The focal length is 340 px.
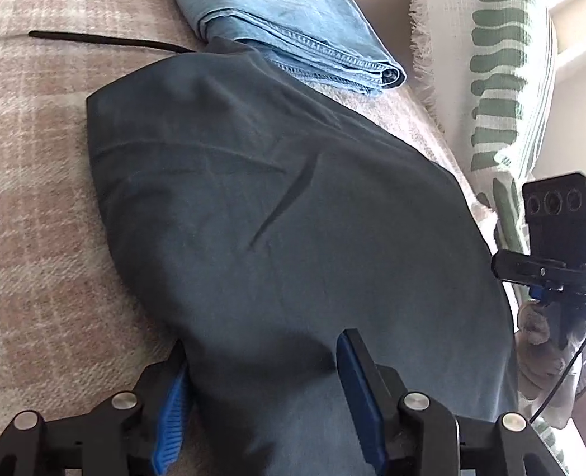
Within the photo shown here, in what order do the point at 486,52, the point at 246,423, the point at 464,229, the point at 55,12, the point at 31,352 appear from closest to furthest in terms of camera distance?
the point at 31,352 → the point at 246,423 → the point at 55,12 → the point at 464,229 → the point at 486,52

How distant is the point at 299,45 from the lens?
9.09 inches

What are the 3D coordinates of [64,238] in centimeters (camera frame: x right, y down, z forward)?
(-8.0, 0.0, 10.2)

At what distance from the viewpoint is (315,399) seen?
117mm

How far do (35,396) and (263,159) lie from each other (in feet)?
0.424

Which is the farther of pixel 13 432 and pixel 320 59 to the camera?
pixel 320 59

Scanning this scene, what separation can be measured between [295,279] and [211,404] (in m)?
0.058

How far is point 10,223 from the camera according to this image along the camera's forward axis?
0.089 m

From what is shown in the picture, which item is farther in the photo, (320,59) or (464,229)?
(320,59)

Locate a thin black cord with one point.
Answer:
[102, 40]

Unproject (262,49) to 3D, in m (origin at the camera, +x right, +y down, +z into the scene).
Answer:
(-0.019, -0.127, 0.207)

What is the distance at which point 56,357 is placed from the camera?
8.5 centimetres

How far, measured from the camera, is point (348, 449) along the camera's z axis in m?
0.114

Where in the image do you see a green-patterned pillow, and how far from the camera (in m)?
[493, 37], 0.426 m

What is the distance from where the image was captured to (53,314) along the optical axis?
0.090 metres

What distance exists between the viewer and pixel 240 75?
0.159m

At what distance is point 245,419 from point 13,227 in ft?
0.339

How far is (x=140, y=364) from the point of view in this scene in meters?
0.103

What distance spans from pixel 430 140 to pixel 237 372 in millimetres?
402
